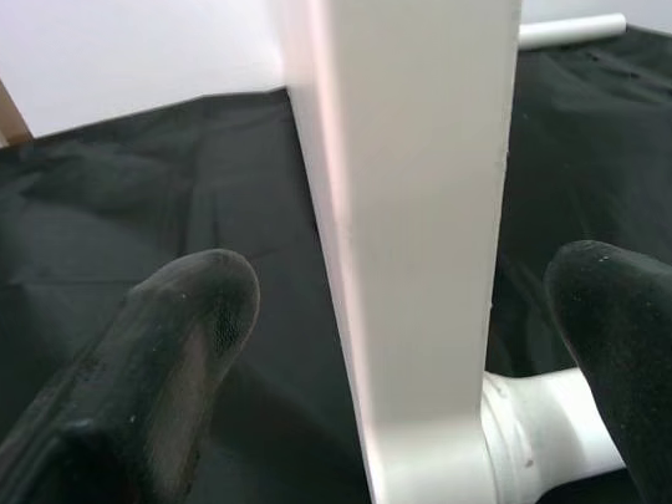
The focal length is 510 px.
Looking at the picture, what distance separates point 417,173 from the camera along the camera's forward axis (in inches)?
4.11

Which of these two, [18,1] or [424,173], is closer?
[424,173]

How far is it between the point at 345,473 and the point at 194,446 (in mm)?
152

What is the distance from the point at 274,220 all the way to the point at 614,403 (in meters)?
0.316

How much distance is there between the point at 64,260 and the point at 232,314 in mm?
338

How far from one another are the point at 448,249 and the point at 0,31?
1.998ft

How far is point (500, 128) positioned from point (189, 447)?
79mm

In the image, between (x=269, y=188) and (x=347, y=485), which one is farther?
(x=269, y=188)

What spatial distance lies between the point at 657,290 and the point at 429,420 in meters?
0.105

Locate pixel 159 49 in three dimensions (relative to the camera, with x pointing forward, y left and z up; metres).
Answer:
(0.563, 0.194, 0.225)

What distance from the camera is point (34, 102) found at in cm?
58.1

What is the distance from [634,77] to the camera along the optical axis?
52.3cm

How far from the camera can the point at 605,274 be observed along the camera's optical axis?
0.081 meters

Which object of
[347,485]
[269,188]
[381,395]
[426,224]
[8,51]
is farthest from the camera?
[8,51]

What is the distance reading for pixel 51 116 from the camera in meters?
0.591

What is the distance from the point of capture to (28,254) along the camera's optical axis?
0.392m

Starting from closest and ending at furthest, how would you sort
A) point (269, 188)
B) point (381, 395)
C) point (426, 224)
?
1. point (426, 224)
2. point (381, 395)
3. point (269, 188)

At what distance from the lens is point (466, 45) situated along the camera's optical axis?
0.088 m

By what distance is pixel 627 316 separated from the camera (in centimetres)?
7.3

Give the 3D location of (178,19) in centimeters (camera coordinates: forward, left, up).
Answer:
(54.9, 17.0, 25.3)

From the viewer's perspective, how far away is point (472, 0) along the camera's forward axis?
8.3cm

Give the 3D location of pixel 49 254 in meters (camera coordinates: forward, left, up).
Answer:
(0.387, 0.213, -0.001)
